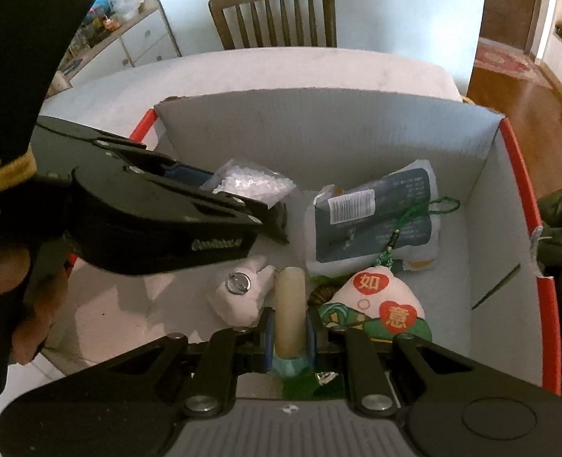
What's the length of the vector from the wooden chair near [272, 11] to the dark blue packet near [376, 216] (millimeters)? Answer in JSON. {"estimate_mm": 1045}
Tell which is farther away: the dark blue packet near [376, 216] or the wooden chair near [272, 11]. Answer in JSON. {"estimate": "wooden chair"}
I'm trying to tell which is farther from the camera, the point at [459, 116] or the point at [457, 239]. Answer in JSON. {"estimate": "point at [457, 239]"}
How far back from the lens is the point at [535, 265] (millimeters)? Answer in JSON. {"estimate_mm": 116}
Determine the distance from the white plush toy near [243, 297] to the white cardboard box near [324, 115]. In millimeters, please. Answer in JSON. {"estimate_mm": 148}
